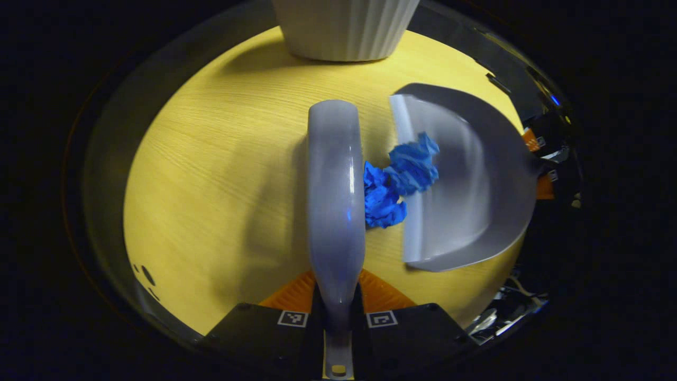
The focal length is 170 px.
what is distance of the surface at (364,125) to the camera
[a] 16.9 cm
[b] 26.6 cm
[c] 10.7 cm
[a]
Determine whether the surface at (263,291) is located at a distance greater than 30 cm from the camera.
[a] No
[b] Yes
[a]
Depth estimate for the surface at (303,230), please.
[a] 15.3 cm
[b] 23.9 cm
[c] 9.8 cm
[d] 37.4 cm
[a]
